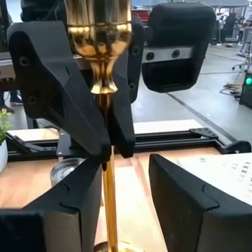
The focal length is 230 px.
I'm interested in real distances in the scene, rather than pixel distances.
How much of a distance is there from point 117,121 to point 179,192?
0.131 feet

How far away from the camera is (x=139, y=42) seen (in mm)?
129

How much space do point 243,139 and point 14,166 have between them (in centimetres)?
244.7

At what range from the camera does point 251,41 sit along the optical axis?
3.911 metres

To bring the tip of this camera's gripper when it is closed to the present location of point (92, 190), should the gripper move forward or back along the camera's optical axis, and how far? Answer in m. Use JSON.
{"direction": "back", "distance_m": 0.038}

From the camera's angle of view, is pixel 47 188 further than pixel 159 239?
Yes

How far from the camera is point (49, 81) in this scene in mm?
112

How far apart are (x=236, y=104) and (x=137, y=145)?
325.3 cm

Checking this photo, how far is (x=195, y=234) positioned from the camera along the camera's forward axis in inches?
2.56

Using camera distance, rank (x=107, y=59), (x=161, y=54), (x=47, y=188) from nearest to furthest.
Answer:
(x=107, y=59)
(x=161, y=54)
(x=47, y=188)

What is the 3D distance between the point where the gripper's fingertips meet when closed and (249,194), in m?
0.186

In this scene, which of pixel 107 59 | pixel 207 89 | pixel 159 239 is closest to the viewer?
pixel 107 59

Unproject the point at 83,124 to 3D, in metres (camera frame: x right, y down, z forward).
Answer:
(-0.019, -0.001, 0.101)

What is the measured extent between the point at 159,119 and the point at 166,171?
287.8 centimetres

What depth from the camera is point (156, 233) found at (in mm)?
374

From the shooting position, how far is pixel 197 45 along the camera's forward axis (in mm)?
165

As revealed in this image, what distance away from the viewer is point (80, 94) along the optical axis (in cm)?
10.6

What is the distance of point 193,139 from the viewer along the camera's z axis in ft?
2.104

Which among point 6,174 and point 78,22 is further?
point 6,174

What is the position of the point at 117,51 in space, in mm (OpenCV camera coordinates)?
(-3, -31, 94)

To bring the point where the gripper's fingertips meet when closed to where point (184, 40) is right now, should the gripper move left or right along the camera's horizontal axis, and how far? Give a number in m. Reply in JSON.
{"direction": "right", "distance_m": 0.038}

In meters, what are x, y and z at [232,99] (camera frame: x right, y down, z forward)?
(1.647, -0.420, 3.658)

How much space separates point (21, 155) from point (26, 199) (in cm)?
15.0

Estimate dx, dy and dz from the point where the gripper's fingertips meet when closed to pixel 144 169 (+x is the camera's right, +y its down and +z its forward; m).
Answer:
(0.041, 0.083, 0.425)

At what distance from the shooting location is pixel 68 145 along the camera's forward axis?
574 millimetres

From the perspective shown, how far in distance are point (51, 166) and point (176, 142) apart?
12.95 inches

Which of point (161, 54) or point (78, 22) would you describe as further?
point (161, 54)
